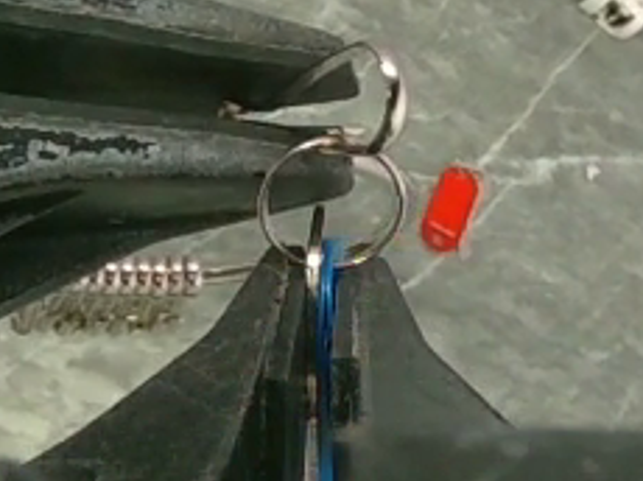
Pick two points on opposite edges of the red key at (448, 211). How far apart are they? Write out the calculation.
Actual span: about 4.6 cm
Endpoints: (436, 250), (463, 168)
Apparent span = sqrt((463 - 436)^2 + (250 - 168)^2) = 86 px
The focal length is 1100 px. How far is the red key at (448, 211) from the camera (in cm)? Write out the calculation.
Distance from the camera = focal length * actual span / apparent span = 1100 * 4.6 / 86 = 58.8 cm
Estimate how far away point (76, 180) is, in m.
0.121
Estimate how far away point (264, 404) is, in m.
0.092
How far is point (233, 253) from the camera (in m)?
0.507
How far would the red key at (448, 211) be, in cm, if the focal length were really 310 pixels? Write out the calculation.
Distance from the camera = focal length * actual span / apparent span = 310 * 4.6 / 86 = 16.6 cm
